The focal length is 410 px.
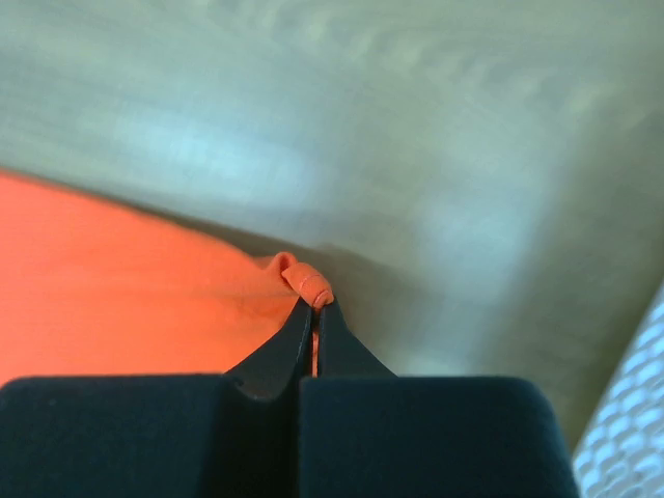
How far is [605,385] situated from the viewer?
0.568 feet

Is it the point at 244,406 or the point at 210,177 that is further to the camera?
the point at 210,177

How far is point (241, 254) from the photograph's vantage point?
18.0 centimetres

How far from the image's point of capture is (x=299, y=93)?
17.5 cm

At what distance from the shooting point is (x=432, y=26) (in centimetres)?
16.4

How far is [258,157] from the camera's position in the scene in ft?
0.596

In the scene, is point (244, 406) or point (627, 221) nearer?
point (244, 406)

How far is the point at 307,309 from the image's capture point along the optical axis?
0.419 feet

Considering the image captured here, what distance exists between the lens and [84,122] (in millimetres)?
191

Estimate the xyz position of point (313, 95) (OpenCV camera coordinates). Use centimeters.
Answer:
(-0.9, -6.7, 17.5)

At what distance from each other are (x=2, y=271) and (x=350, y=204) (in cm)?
17.2

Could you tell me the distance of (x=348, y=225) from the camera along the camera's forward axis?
18.0 cm

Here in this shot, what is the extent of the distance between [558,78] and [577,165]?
0.116 ft

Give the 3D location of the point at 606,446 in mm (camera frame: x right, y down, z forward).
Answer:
(114, 81, 169)

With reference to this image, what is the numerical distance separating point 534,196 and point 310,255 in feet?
0.320

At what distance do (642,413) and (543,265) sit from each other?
71 millimetres

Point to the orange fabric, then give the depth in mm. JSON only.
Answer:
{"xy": [105, 280], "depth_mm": 192}
